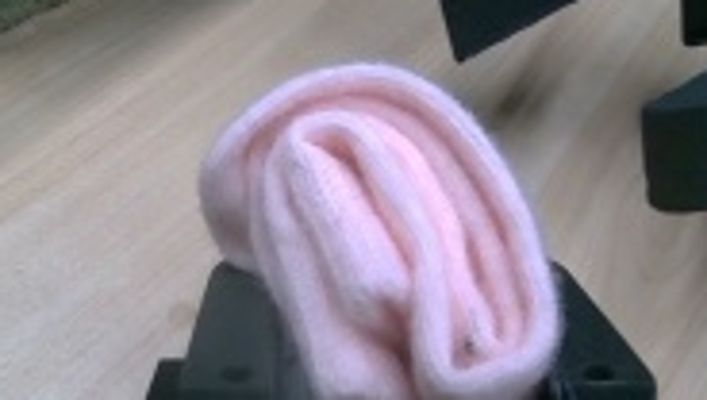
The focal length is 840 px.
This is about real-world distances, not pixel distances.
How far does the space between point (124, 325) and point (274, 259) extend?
0.079m

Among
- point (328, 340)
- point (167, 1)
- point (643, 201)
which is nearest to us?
point (328, 340)

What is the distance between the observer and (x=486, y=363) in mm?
79

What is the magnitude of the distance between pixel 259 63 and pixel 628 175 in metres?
0.113

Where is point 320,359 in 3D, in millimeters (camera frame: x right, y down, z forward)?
(-3, 16, 82)

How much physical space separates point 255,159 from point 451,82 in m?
0.160

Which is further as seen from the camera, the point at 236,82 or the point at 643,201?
the point at 643,201

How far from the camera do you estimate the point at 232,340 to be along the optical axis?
0.082 metres

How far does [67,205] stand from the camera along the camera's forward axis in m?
0.168

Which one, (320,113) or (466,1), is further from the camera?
(466,1)

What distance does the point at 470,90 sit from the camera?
245mm

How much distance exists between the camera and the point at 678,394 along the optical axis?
0.663ft

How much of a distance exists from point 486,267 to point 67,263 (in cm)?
10.2

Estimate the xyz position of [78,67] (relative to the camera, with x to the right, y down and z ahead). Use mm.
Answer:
(-64, -31, 192)

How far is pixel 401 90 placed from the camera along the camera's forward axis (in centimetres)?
9.0

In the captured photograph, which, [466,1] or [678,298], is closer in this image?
[466,1]

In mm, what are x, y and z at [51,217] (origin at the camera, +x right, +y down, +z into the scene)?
(-61, 4, 165)

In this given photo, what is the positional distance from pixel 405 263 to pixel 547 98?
0.186m

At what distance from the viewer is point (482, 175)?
0.088 meters

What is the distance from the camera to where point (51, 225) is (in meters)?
0.164

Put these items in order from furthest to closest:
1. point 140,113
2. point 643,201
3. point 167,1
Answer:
point 643,201 > point 167,1 > point 140,113

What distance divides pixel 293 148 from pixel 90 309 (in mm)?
86

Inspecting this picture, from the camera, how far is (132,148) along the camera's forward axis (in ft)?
0.603
